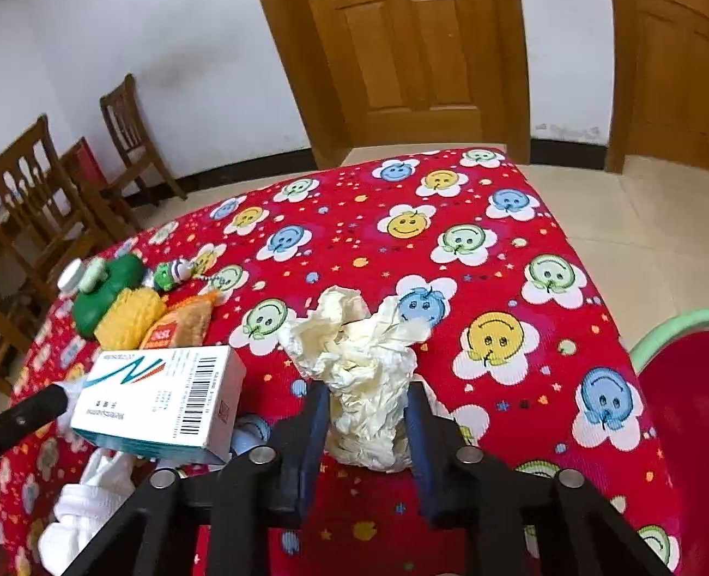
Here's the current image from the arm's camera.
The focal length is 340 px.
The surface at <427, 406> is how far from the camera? 9.9 centimetres
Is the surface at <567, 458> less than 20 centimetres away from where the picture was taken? yes
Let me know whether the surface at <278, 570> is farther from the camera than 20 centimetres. no
